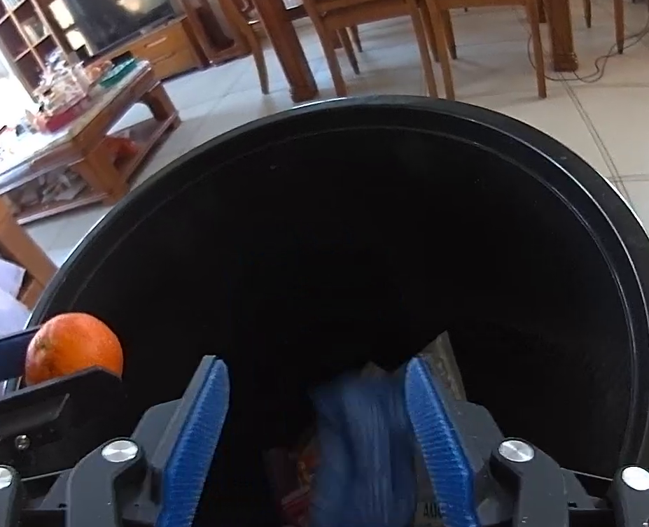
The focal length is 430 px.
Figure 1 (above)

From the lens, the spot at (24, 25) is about three thousand thirty-nine millimetres away.
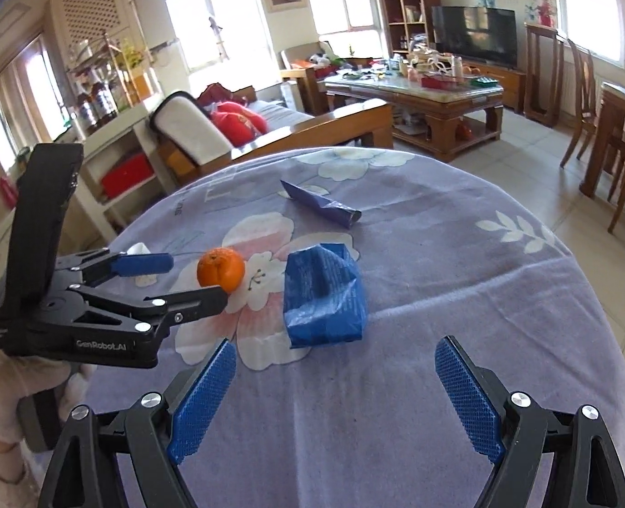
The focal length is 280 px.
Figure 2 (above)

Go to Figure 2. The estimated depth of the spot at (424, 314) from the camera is one hundred fifty-eight millimetres.
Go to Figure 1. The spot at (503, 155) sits one hundred eighty-one millimetres from the camera.
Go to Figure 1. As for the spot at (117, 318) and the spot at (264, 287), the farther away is the spot at (264, 287).
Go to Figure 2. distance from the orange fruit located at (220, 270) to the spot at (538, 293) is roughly two hundred twenty-five millimetres
